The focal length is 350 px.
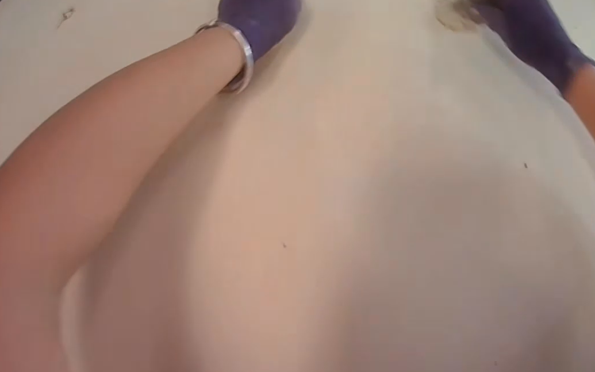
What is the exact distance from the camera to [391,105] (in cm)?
27.8

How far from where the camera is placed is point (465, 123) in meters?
0.268

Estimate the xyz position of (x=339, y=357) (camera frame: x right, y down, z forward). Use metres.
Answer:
(0.023, 0.101, 0.190)

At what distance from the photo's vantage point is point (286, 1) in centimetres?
27.3

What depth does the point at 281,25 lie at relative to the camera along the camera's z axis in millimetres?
270

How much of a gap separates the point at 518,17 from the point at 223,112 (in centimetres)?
27.5

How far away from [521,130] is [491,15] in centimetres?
12.1

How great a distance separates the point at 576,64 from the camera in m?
0.210

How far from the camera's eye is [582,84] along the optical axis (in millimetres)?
211

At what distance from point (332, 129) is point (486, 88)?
0.159m

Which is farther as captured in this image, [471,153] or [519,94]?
[519,94]

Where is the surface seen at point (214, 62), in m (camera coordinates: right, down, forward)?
(-0.058, -0.083, 0.227)

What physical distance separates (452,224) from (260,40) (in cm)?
19.7

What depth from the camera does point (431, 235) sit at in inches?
8.66

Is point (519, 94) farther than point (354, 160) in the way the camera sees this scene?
Yes

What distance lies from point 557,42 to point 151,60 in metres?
0.314

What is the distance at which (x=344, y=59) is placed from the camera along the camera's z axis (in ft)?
1.000

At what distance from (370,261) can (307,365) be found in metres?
0.075

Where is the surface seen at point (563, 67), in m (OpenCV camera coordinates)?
(0.217, -0.100, 0.219)

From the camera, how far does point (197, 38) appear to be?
0.219 m
